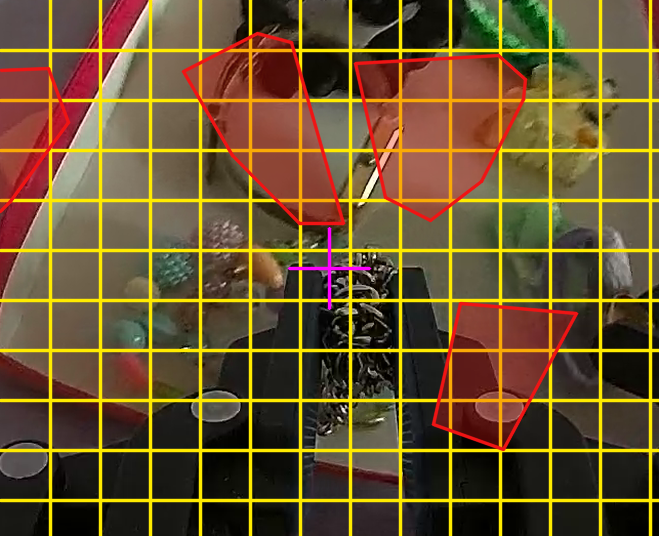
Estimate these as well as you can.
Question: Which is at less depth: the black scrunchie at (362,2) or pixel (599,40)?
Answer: the black scrunchie at (362,2)

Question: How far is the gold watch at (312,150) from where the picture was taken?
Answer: ~0.198 meters

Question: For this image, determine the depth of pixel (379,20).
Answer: ~0.215 meters

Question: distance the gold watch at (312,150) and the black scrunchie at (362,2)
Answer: ~0.061 meters

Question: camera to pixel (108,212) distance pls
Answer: ~0.171 meters

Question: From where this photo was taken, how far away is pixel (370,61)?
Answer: ~0.188 meters

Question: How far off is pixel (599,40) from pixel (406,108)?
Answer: ~0.118 meters

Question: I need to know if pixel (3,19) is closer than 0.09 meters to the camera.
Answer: no

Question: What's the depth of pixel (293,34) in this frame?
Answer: ~0.189 meters

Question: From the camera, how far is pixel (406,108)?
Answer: ~0.212 meters

